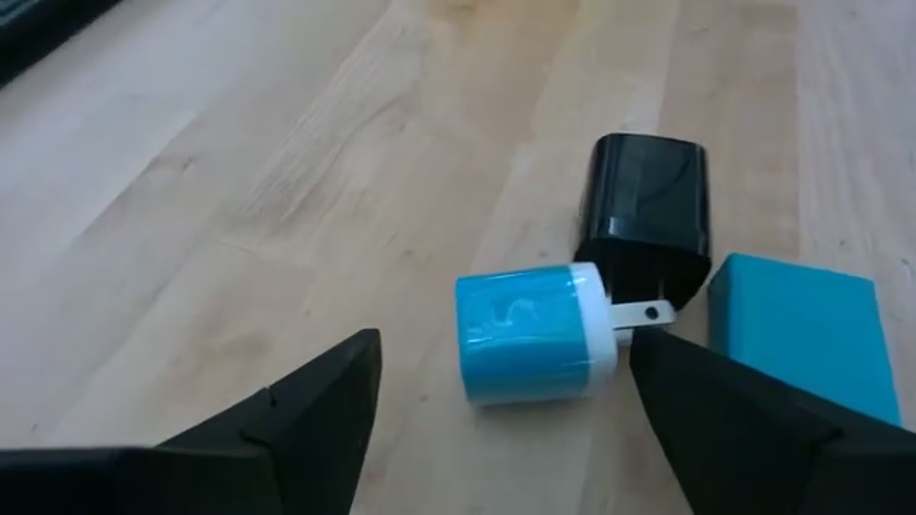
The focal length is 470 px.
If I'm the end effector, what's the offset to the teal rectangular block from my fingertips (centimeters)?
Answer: Right: 7.1 cm, up: 0.5 cm and forward: 0.5 cm
